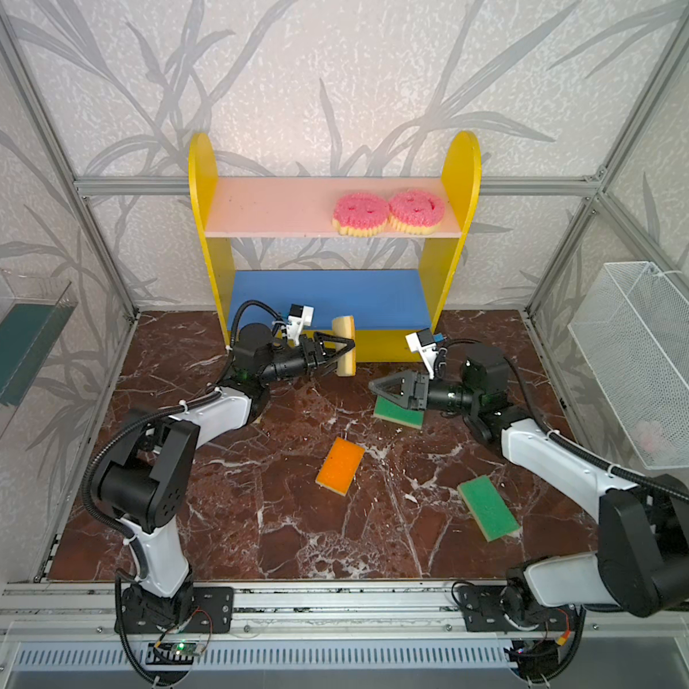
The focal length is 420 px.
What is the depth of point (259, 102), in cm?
85.0
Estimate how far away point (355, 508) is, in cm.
87.6
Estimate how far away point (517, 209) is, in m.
1.045
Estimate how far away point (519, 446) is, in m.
0.604
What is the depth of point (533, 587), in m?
0.635
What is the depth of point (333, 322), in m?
0.848
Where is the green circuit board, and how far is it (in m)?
(189, 648), 0.715 m
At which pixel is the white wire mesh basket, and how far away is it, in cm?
(686, 401), 62.5 cm
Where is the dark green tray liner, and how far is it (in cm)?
(19, 347), 66.1 cm
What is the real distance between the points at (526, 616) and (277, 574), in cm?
42.5
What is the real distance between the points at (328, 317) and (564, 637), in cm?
68.7
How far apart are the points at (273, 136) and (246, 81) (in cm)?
11.5
